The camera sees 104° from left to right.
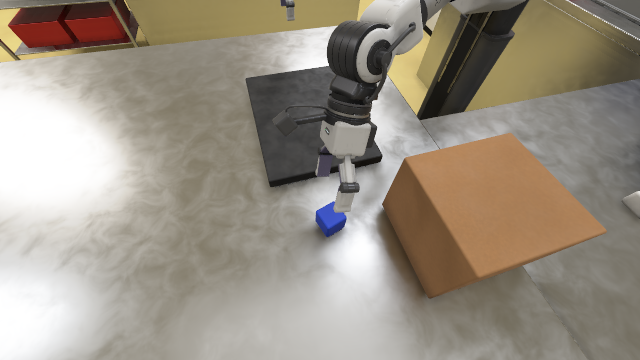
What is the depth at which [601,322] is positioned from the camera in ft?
1.636

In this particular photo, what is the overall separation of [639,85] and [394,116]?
991mm

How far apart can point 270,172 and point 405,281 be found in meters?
0.383

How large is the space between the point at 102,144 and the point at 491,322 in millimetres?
1003

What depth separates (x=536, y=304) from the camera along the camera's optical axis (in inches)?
19.48

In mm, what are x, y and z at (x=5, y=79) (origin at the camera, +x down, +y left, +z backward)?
(-327, 1024, -823)

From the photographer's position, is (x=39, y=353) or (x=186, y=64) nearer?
(x=39, y=353)

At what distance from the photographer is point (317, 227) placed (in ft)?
1.871

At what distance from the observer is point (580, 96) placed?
35.33 inches

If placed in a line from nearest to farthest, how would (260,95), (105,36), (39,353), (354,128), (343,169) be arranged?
1. (354,128)
2. (343,169)
3. (39,353)
4. (260,95)
5. (105,36)

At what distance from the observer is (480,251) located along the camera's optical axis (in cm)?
36.5

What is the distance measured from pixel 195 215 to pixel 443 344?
563 millimetres

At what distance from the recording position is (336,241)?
0.553 metres

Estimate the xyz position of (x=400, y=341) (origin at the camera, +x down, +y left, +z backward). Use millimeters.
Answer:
(290, -145, -454)

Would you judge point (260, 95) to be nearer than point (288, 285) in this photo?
No

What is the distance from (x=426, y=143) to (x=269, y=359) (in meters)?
0.637

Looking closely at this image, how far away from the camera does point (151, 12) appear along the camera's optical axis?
2.088m

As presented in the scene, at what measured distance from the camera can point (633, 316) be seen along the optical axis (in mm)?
506

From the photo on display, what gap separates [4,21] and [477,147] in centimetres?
453.9

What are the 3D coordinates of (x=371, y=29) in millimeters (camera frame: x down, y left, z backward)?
(-171, -59, -288)

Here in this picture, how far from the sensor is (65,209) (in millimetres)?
576

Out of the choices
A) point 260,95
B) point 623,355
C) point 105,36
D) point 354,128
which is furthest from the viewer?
point 105,36

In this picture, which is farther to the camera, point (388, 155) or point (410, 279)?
point (388, 155)
